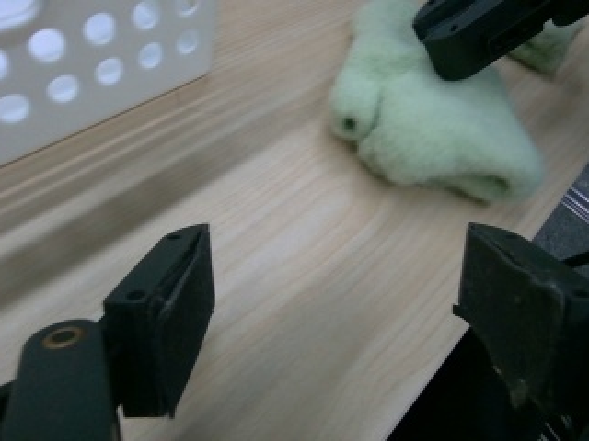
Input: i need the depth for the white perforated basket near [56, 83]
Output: approximately 11.8cm
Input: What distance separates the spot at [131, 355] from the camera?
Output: approximately 6.6cm
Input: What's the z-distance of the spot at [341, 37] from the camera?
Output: approximately 20.0cm
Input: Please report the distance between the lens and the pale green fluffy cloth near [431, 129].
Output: approximately 14.3cm
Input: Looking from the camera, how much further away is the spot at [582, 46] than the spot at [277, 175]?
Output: approximately 9.5cm
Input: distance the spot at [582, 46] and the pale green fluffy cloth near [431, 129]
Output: approximately 18.3cm
